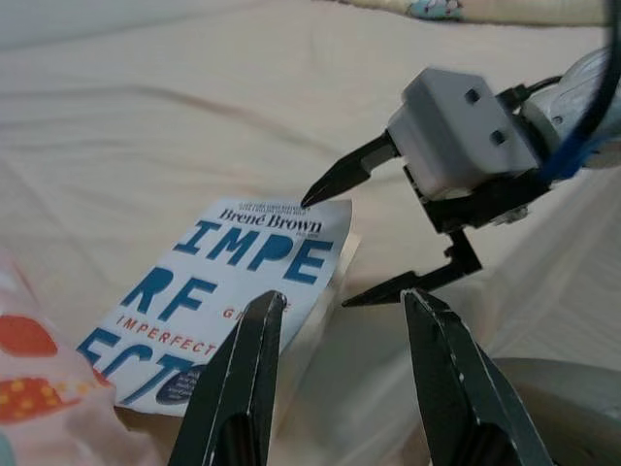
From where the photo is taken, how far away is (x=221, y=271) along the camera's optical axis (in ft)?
0.961

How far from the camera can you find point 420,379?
9.1 centimetres

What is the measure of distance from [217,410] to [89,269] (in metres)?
0.289

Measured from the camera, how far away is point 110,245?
329 millimetres

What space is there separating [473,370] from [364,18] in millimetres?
956

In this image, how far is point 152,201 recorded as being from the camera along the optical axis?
1.223 ft

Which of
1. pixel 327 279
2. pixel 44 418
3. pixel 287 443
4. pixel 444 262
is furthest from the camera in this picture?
pixel 444 262

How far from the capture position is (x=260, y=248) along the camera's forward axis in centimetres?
30.5

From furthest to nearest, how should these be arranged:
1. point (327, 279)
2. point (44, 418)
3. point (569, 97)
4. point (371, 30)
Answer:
point (371, 30)
point (327, 279)
point (569, 97)
point (44, 418)

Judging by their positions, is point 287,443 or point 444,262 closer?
point 287,443

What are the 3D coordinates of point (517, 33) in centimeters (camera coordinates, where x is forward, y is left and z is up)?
(81.0, -42.2, 41.4)

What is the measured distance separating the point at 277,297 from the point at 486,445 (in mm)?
56

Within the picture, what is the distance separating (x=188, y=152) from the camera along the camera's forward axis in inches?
17.32

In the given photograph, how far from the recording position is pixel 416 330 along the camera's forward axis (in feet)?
0.321

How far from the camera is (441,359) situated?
8.0 centimetres

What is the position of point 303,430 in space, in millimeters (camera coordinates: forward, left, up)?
(228, 6, -113)

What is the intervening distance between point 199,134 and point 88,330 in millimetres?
279

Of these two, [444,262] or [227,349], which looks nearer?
[227,349]

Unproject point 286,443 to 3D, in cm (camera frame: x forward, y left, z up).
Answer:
(22.4, 1.5, -11.9)

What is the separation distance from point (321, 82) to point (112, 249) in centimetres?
40.7

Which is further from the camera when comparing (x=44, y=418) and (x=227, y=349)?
(x=44, y=418)

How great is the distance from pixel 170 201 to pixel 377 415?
0.260 meters

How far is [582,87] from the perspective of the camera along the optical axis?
188 millimetres
